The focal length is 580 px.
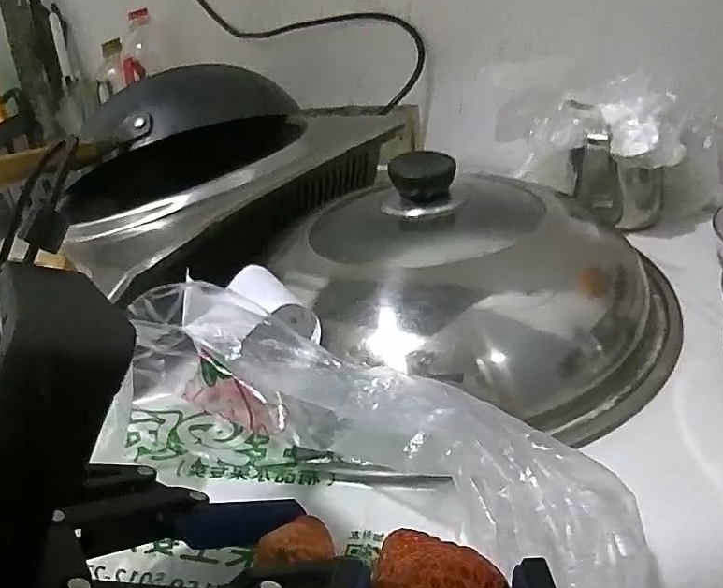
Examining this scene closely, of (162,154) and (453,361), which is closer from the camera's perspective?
(453,361)

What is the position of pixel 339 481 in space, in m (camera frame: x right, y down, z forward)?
(-0.012, 0.091, 0.273)

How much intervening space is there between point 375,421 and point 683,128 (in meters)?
0.356

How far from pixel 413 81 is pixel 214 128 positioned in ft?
0.713

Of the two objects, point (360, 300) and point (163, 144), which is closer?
point (360, 300)

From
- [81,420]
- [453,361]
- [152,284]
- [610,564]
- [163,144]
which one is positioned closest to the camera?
[81,420]

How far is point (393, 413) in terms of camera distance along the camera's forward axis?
0.672 feet

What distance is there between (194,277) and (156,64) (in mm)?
552

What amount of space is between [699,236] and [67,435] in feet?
1.597

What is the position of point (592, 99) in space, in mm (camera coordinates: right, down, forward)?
(177, -165, 422)

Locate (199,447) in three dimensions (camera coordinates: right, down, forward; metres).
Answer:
(-0.088, 0.078, 0.293)

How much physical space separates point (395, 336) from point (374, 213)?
0.106 metres

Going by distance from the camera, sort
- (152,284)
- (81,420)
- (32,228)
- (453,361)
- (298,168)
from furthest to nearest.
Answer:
(298,168), (152,284), (453,361), (32,228), (81,420)

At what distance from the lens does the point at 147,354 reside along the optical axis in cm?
30.8

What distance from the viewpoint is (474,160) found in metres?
0.638

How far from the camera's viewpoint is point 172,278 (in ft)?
1.291

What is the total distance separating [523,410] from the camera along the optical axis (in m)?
0.276

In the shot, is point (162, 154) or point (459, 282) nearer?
point (459, 282)

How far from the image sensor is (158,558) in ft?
0.817

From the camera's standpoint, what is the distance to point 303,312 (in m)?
0.282

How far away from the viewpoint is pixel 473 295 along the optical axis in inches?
11.97

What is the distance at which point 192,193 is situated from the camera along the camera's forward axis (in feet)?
1.444

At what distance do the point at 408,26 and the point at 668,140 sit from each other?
1.087 feet
